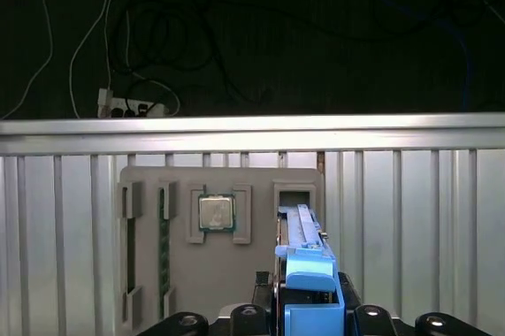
**Question:** Measure the width of the processor chip at pixel <217, 214> from the image.
**Answer:** 3.5 centimetres.

**Question:** Depth of the disk at pixel <307, 267> from the viewer?
**Answer:** 13.2 centimetres.

**Question:** Estimate the camera's range to the grey holder tray at pixel <178, 290>.
**Answer:** 36.1 centimetres.

